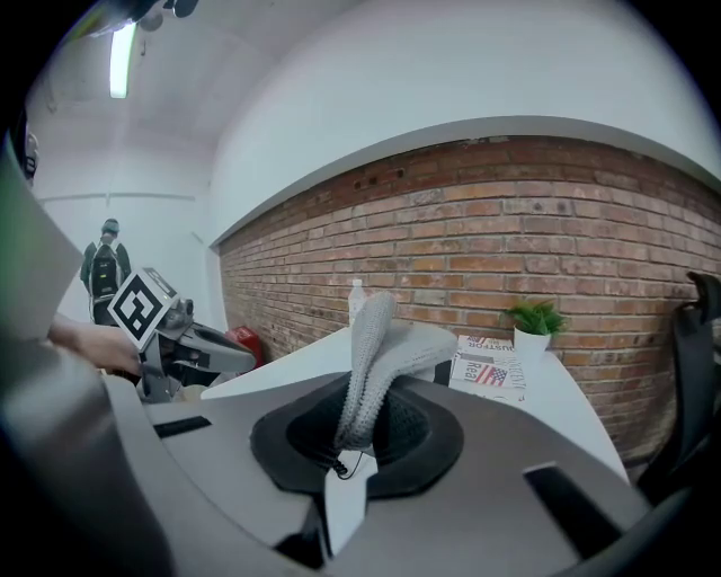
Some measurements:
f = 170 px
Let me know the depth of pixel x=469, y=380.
approximately 11.8 in

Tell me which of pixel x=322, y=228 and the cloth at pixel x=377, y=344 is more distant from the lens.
pixel x=322, y=228

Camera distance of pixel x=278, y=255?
approximately 41.4 in

